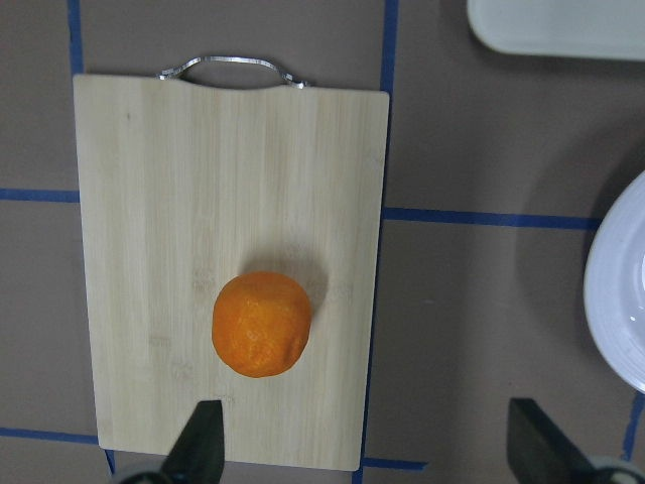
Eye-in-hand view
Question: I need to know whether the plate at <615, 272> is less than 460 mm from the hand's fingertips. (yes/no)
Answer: Yes

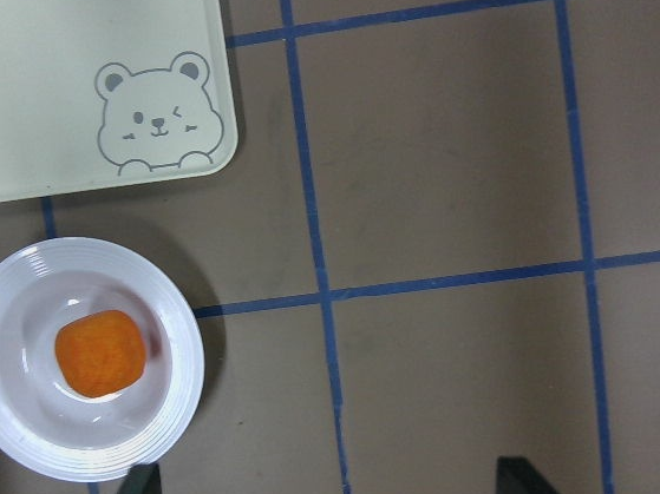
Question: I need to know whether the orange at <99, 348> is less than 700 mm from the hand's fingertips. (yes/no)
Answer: Yes

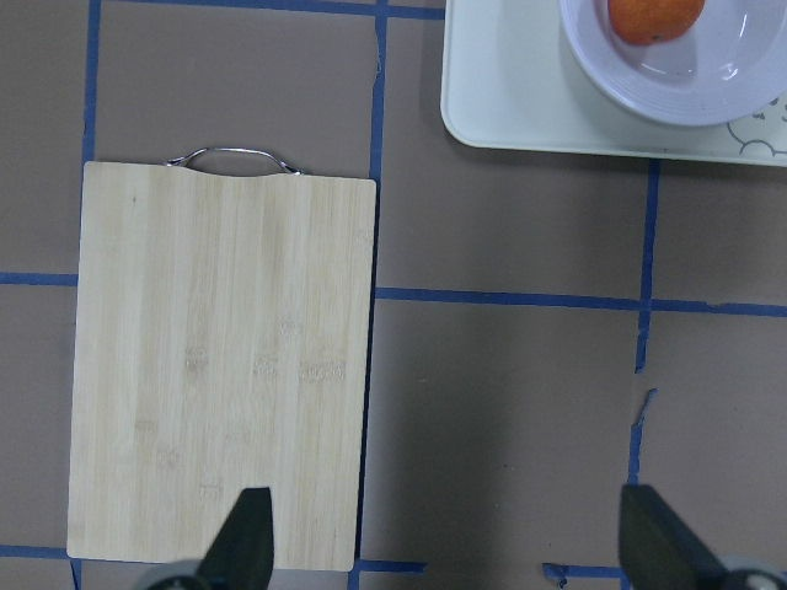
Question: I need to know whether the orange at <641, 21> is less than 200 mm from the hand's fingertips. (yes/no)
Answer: No

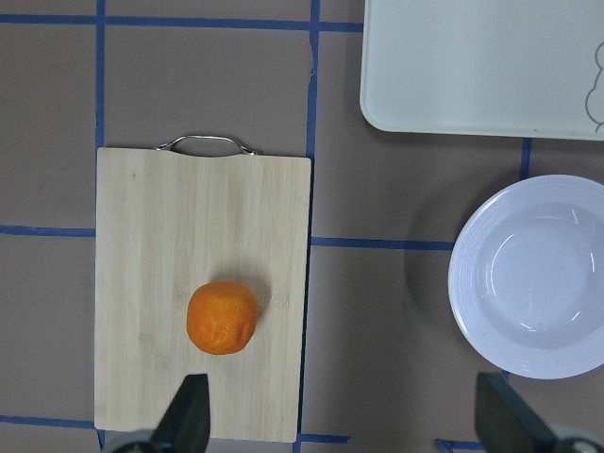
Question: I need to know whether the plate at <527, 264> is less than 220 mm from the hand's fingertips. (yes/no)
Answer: No

